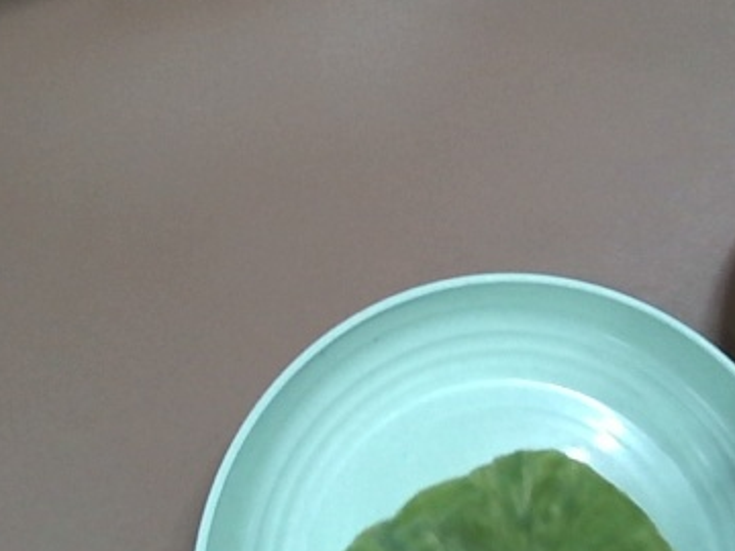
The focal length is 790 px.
**depth from camera for the point at (139, 39)**
33.4 cm

**How far away does the point at (227, 303) sit from the point where this was shot?**
28.9 cm

**depth from camera for the point at (523, 413)**
26.9 cm

**Guess how far the point at (143, 417) is from the lens.**
27.3 cm

**Camera distance of the point at (199, 403)?**
27.5 cm

**I need to know: is the point at (156, 117) over 50 cm from the camera? (Y/N)**
N

